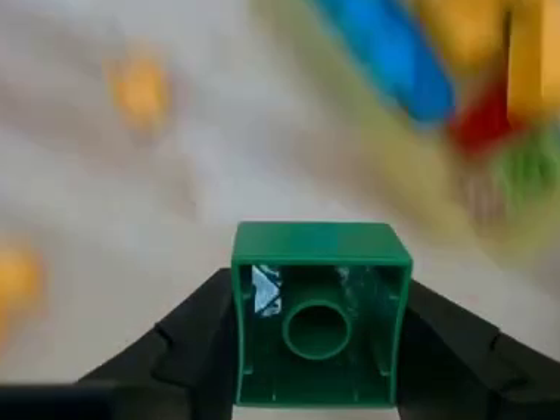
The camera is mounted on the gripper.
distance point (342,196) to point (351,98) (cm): 6.5
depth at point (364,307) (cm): 9.5
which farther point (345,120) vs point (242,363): point (345,120)
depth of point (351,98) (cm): 31.1
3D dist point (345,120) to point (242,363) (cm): 24.2
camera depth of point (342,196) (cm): 30.6
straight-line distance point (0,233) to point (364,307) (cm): 26.0
